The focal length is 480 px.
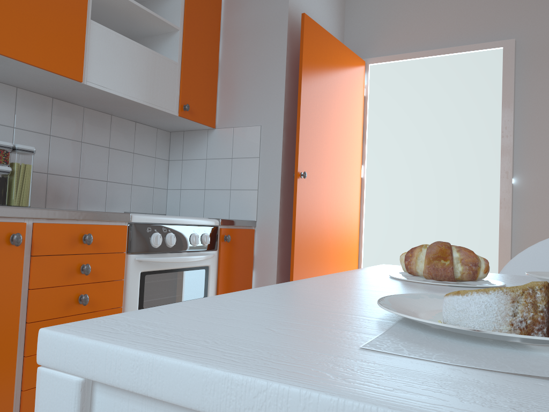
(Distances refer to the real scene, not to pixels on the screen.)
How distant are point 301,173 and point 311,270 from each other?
0.57 meters

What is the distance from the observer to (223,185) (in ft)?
9.31

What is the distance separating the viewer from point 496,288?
0.34 meters

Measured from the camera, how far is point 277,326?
34cm

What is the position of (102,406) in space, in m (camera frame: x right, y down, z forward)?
(-0.09, 0.12, 0.29)

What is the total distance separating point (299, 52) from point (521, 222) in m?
1.68

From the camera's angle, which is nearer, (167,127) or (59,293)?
(59,293)

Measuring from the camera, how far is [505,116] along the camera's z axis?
2915 mm

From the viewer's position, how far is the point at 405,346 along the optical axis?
0.98 ft

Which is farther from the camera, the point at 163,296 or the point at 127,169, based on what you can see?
the point at 127,169

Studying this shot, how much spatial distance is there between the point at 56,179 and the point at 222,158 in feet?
3.10

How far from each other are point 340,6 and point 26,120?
230 cm

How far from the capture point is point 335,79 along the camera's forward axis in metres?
2.97

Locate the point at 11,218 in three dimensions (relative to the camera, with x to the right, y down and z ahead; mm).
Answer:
(-756, 53, 1443)

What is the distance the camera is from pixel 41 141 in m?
2.26

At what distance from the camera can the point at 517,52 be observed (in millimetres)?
2936

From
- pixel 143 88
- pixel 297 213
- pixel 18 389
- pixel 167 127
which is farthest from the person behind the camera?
pixel 167 127

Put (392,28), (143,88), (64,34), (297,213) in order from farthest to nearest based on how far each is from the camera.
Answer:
(392,28), (297,213), (143,88), (64,34)

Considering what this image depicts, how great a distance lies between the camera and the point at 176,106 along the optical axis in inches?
102

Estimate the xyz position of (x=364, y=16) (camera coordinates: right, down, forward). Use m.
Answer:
(0.75, -1.33, 3.44)

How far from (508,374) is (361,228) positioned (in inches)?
123

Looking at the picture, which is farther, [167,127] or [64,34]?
[167,127]

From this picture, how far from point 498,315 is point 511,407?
0.15 meters
